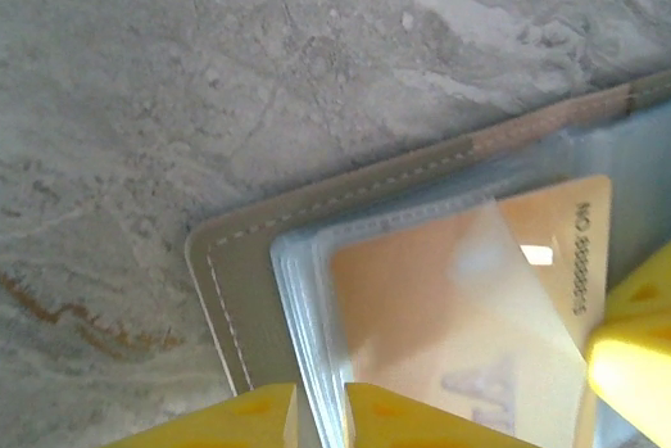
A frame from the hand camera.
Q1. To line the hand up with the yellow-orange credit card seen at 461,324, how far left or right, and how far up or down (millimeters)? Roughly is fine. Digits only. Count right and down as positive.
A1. (+28, -10)

